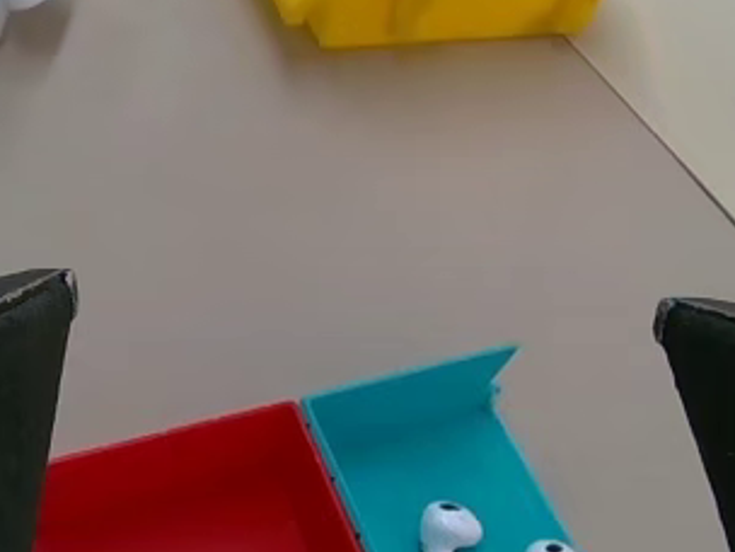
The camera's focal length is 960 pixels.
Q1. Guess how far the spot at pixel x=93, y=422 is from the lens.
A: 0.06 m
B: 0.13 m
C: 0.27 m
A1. C

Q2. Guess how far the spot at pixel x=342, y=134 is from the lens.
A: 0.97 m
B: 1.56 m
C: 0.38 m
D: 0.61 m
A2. C

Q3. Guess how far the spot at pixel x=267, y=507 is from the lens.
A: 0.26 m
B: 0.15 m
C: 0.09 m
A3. A

